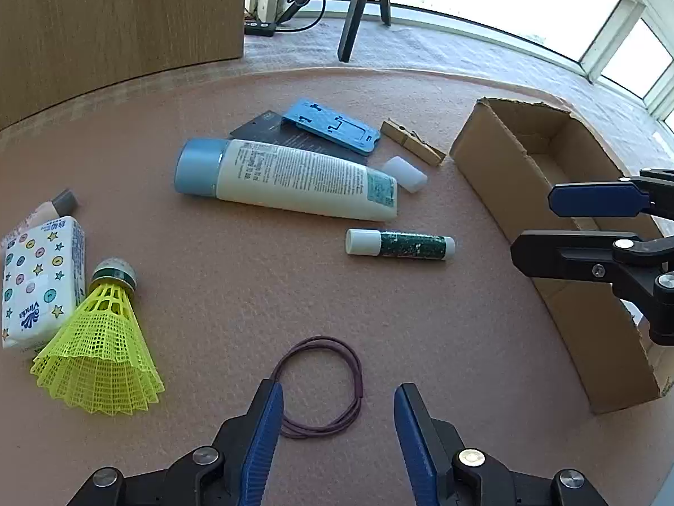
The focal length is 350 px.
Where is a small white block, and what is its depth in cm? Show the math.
Pixel: (407, 174)
Edge pixels: (387, 160), (422, 188)
Size in the image = sqrt((422 - 387)^2 + (188 - 160)^2) = 45 px
Real size: about 3.3 cm
Depth = focal length * real size / size in the image = 350 * 3.3 / 45 = 25.7 cm
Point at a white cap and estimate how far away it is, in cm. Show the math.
Pixel: (364, 243)
Edge pixels: (345, 241), (380, 243)
Size in the image = sqrt((380 - 345)^2 + (243 - 241)^2) = 35 px
Real size: about 2.1 cm
Depth = focal length * real size / size in the image = 350 * 2.1 / 35 = 21.0 cm
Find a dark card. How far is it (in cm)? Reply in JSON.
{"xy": [269, 131], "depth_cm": 24.6}
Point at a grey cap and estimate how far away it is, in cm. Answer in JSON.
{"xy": [64, 201], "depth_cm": 17.2}
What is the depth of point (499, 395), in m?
0.192
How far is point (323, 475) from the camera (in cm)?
15.6
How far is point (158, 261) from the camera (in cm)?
18.5
